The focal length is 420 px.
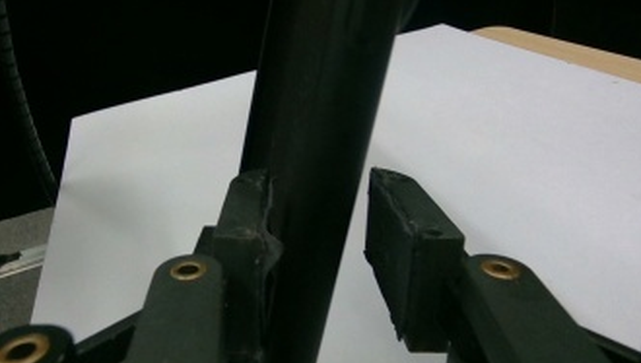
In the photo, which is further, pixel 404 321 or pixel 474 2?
pixel 474 2

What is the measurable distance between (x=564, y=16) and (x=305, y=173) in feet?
5.260

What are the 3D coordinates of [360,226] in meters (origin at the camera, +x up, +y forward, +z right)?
(-0.028, 0.266, 0.024)

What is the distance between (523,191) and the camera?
280 millimetres

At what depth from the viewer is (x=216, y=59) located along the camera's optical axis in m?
0.851

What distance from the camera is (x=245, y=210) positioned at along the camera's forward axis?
80 mm

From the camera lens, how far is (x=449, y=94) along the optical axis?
1.343 ft

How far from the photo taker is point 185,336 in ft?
0.178

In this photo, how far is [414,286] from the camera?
0.077 m

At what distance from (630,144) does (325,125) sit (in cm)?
32.2

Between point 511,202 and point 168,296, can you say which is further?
point 511,202

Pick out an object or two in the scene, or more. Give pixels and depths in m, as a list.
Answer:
- case (321, 92): 0.070 m

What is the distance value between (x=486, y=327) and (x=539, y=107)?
1.164 ft

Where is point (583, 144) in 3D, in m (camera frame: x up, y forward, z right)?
(0.027, 0.317, 0.187)

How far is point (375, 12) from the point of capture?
0.064 meters

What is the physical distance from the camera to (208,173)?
0.334 metres

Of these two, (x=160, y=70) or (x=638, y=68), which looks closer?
(x=638, y=68)
